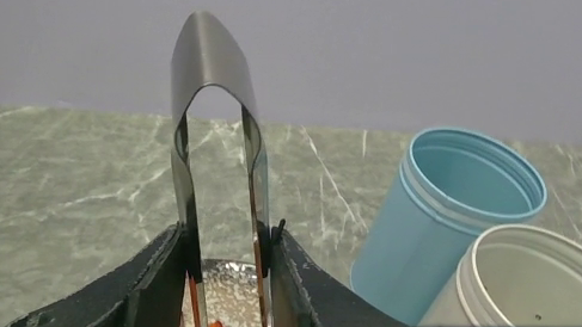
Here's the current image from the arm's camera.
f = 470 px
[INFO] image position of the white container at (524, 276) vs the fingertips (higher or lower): lower
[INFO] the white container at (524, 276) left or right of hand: right
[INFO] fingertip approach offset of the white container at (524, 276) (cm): 8
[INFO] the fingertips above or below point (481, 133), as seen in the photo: below
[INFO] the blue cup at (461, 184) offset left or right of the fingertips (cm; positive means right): 20
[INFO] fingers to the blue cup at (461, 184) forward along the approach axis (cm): 19
